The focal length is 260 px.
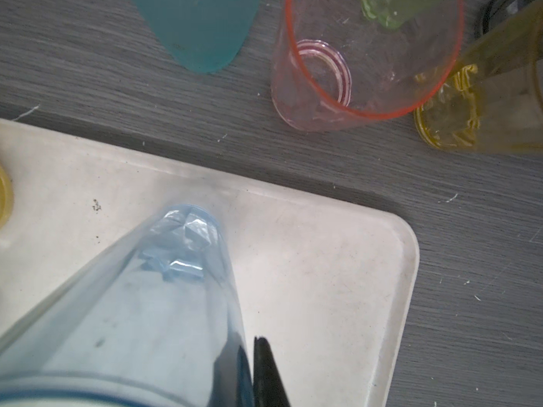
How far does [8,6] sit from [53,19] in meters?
0.03

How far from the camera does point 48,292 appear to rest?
179 millimetres

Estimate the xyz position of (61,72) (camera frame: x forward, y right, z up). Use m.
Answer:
(0.173, -0.150, 0.087)

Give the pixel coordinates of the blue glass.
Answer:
(155, 309)

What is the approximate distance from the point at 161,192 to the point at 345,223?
0.14 metres

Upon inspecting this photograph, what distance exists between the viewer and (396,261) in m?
0.22

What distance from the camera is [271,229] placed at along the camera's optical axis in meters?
0.20

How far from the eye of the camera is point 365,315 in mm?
223

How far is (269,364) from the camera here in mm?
75

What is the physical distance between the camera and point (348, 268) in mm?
218

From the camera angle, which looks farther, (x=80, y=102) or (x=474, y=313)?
(x=474, y=313)

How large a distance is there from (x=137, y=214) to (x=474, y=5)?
1.028 feet

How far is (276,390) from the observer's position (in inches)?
2.58

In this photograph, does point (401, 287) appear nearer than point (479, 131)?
No

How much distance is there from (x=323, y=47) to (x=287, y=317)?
0.656ft

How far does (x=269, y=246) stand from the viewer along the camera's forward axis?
0.21 metres

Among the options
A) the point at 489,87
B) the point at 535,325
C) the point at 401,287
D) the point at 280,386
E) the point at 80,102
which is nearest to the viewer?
the point at 280,386

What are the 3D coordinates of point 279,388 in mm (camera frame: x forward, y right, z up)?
(66, 2, -44)

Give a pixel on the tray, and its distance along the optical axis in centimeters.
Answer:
(335, 273), 21.6 centimeters
